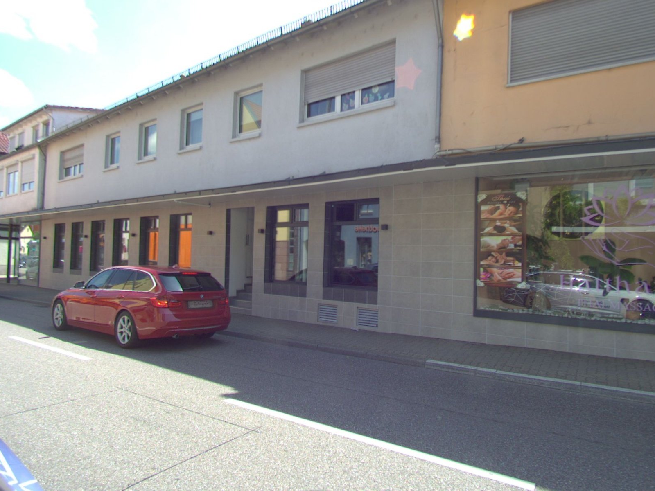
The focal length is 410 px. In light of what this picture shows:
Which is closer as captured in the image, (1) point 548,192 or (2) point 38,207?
(1) point 548,192

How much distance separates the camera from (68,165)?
18.3 meters

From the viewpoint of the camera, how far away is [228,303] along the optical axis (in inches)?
280

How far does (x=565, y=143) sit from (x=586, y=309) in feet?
8.64

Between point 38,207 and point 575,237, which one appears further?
point 38,207

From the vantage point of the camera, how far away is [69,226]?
57.5 ft

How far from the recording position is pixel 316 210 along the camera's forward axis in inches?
372

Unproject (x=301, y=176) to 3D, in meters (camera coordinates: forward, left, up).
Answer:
(9.76, 0.64, 1.61)

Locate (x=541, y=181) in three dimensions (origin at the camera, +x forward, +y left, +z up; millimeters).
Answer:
(7752, -4021, 1159)

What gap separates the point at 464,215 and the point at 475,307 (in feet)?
5.31

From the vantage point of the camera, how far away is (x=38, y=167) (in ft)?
63.6

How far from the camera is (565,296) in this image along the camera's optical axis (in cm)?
832

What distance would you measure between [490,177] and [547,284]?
2736mm

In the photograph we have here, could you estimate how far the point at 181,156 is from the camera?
1272cm

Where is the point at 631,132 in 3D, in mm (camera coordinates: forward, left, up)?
(6182, -4521, 1639)

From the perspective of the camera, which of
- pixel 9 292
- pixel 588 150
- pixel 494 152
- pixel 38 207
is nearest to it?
pixel 588 150

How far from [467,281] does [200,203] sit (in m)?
7.87

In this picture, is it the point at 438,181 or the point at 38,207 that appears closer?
the point at 438,181

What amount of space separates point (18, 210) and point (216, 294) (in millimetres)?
20118

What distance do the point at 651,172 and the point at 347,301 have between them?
18.4ft

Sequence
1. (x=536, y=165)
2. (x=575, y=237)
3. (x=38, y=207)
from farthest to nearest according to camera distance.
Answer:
(x=38, y=207) → (x=575, y=237) → (x=536, y=165)

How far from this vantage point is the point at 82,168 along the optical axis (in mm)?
16912

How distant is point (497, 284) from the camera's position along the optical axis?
7093 millimetres
